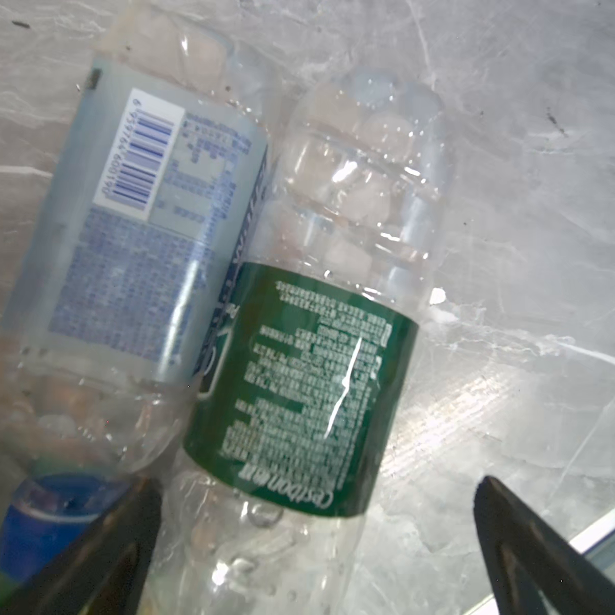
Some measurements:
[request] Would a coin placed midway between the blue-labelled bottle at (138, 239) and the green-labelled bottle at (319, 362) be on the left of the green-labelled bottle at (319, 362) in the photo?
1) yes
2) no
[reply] 1) yes
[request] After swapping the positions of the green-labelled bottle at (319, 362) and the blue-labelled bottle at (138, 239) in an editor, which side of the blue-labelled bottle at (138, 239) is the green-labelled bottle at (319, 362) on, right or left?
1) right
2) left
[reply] 2) left
